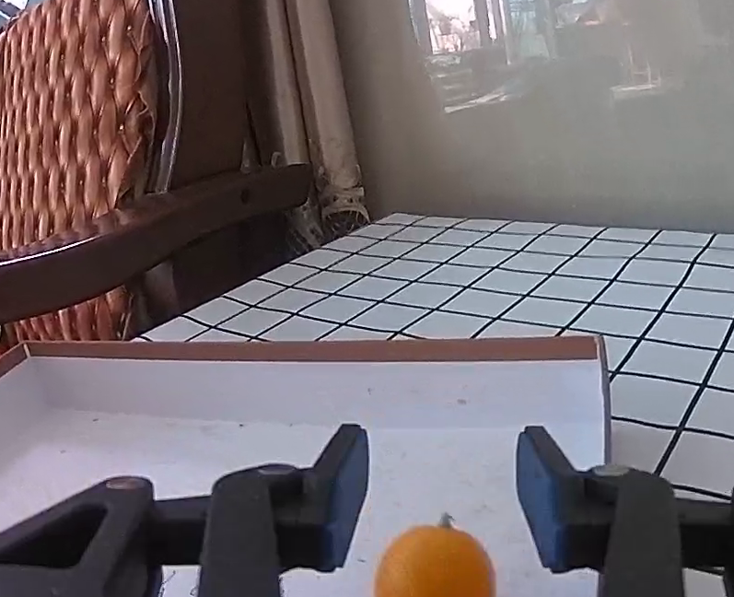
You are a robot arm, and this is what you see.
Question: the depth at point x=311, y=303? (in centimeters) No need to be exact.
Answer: About 50 cm.

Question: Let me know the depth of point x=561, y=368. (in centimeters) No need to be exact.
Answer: The camera is 27 cm from point x=561, y=368.

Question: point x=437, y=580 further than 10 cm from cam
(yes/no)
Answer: yes

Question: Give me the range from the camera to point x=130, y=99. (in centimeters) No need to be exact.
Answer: About 64 cm.

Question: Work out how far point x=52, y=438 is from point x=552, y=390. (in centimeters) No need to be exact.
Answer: The distance is about 27 cm.

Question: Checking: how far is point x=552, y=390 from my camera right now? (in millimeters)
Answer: It's roughly 277 mm from the lens.

